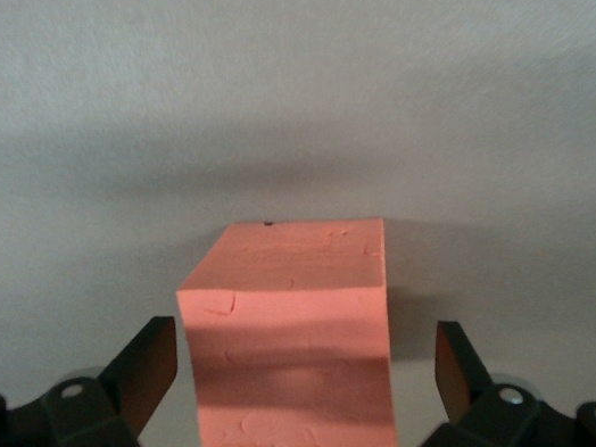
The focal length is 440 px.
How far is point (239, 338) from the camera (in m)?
0.12
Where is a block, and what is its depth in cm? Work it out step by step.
Location: (283, 301)
Edges: (188, 343), (387, 330)
Size in pixels = sqrt((387 - 188)^2 + (343 - 330)^2) = 199 px
Actual size: about 5.7 cm
Distance = focal length * actual size / size in pixels = 440 * 5.7 / 199 = 12.6 cm
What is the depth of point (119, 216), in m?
0.18
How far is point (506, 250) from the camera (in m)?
0.17
